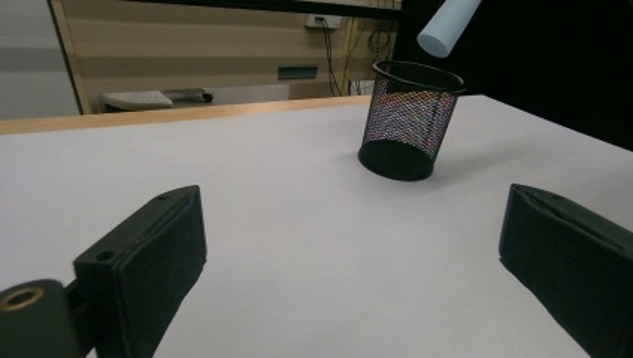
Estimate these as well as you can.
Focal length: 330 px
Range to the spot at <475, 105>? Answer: Roughly 590 mm.
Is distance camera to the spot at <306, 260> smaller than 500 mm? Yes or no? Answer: Yes.
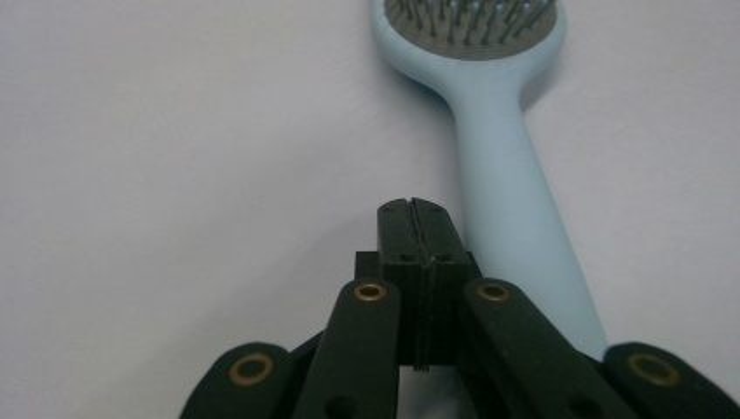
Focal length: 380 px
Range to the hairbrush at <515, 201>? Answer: Roughly 89 mm.
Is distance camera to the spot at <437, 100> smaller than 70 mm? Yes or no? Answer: No.
